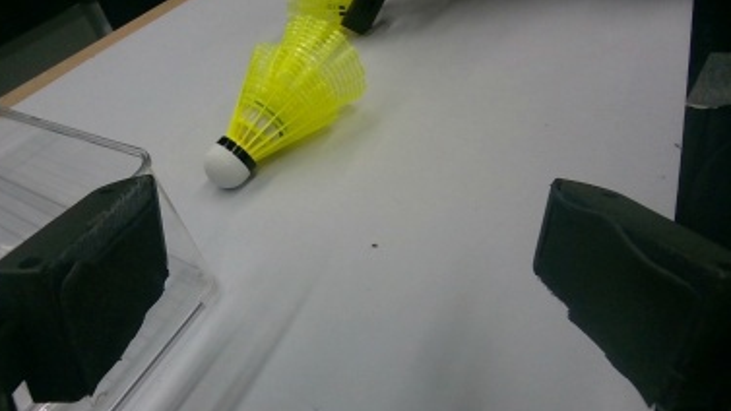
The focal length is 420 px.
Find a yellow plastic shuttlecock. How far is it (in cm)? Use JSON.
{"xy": [303, 74], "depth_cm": 24.3}
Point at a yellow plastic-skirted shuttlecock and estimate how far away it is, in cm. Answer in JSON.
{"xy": [318, 0], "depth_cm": 33.2}
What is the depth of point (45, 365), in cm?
6.6
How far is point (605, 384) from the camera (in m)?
0.14
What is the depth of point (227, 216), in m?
0.24
